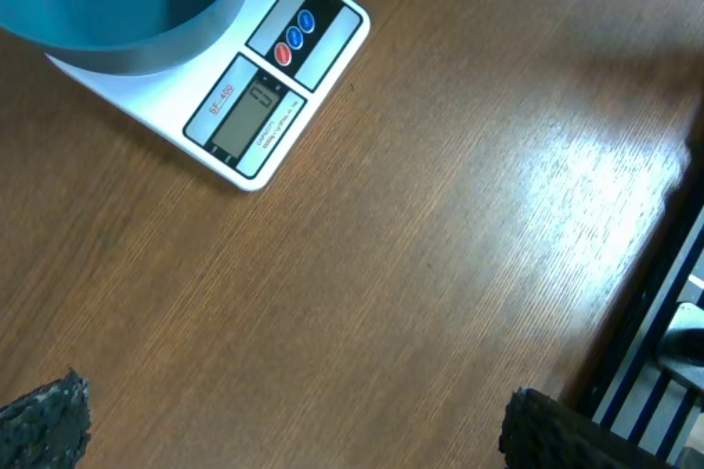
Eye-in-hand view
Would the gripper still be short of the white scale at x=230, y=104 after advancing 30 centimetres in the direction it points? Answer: no
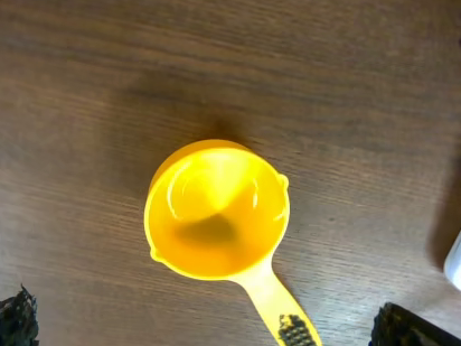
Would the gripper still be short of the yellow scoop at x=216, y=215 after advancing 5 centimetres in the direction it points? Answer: yes
